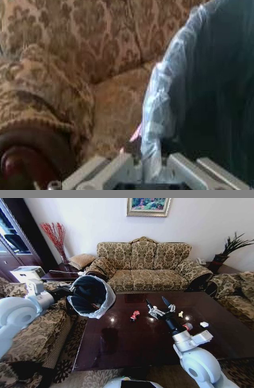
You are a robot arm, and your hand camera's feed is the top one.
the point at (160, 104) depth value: 222 millimeters
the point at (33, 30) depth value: 1633 millimeters
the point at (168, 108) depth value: 224 millimeters
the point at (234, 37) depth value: 251 millimeters
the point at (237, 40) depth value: 253 millimeters
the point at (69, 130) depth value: 1306 millimeters
